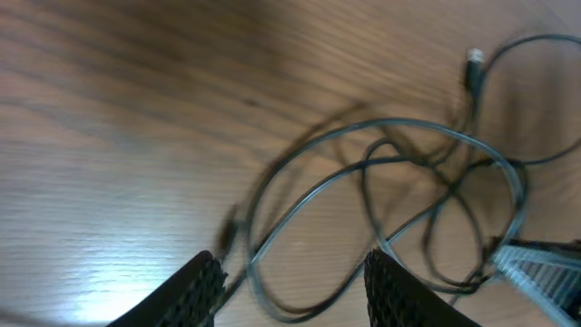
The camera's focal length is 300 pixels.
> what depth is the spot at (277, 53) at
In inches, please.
7.5 inches
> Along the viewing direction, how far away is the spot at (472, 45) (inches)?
11.1 inches
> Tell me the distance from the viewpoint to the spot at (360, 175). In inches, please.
9.4 inches
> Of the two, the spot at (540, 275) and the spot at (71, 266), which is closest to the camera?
the spot at (71, 266)
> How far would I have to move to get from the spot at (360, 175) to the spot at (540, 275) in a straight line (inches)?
5.8 inches
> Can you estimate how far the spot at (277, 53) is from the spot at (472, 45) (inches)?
8.2 inches
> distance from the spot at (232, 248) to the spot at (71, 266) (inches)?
3.5 inches
